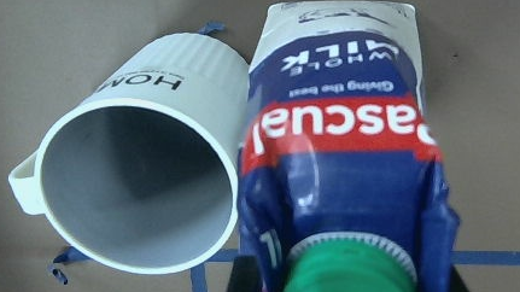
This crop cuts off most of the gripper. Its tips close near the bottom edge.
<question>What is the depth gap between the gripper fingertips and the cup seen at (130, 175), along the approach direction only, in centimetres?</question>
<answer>Roughly 11.9cm</answer>
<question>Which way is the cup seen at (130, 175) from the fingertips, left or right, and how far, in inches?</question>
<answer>Left 3.7in</answer>
